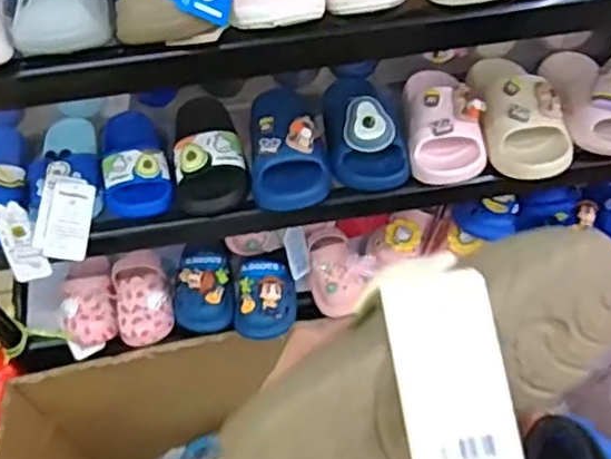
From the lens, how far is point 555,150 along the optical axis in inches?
32.41

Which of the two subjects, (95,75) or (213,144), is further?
(213,144)

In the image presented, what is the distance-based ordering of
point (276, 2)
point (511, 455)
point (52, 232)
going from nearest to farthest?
point (511, 455) < point (276, 2) < point (52, 232)

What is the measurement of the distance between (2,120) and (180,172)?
0.284 meters

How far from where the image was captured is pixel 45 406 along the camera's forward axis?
104.3cm

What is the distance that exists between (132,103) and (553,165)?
54.4cm

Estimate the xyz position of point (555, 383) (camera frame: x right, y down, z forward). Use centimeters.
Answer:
(11.7, 7.2, 32.4)

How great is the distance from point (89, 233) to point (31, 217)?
72 mm

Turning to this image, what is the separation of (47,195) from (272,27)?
36.5 cm

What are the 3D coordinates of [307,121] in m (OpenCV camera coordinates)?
(0.002, -0.126, 0.823)

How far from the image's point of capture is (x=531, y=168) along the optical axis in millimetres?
818

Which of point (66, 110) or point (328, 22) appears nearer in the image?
point (328, 22)

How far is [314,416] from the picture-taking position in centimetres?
28.9

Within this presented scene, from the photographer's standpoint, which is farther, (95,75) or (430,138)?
(430,138)

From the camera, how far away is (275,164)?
812 mm

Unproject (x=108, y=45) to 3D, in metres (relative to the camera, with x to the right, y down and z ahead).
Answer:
(-0.170, -0.159, 0.606)

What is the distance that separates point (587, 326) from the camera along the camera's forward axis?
1.052 feet

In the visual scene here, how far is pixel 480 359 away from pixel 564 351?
5.6 centimetres

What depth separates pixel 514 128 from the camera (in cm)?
82.5

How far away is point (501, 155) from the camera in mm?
827

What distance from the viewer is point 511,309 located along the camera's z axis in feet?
0.970

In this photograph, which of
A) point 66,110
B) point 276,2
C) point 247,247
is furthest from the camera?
point 247,247

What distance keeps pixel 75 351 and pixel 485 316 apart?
81.5 cm
